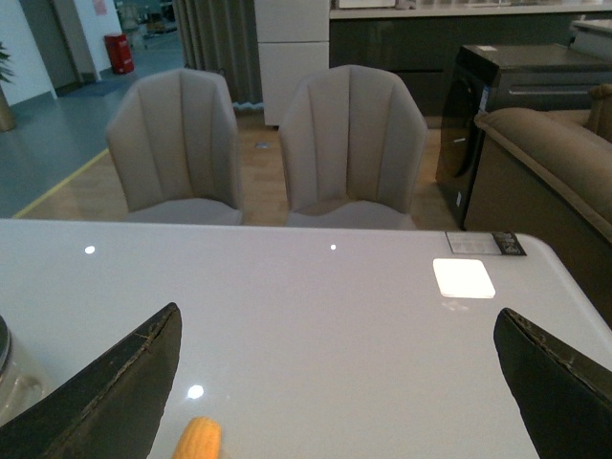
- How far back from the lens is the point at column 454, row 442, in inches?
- Roughly 17 in from the viewpoint.
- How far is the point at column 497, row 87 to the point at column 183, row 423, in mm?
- About 1809 mm.
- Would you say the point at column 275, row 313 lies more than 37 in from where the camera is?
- No.
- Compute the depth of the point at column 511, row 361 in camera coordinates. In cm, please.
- 9 cm or so.
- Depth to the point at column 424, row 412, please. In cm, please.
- Estimated at 46 cm.
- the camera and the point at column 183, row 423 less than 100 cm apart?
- Yes.
